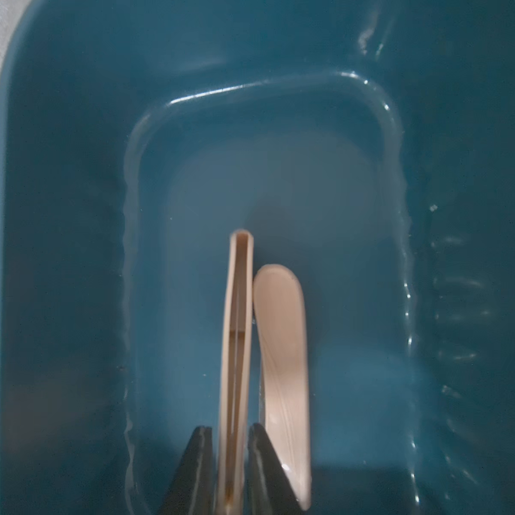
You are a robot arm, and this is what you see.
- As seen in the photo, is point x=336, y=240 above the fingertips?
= yes
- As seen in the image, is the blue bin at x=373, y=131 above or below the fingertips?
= above
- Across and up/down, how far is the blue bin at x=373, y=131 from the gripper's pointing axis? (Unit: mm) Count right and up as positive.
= +65, +82
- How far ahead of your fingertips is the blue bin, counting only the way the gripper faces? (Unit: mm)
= 82
